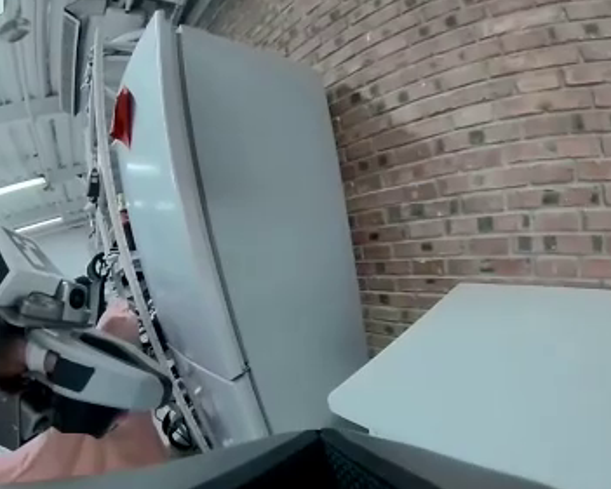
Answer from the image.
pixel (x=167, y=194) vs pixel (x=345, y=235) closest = pixel (x=167, y=194)
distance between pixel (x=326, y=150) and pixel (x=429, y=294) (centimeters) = 57.0
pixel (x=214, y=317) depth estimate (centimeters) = 53.3
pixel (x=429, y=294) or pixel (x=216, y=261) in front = pixel (x=216, y=261)
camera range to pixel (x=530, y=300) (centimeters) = 47.9
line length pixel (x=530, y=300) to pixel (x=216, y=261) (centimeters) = 71.5
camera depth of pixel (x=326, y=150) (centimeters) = 85.1
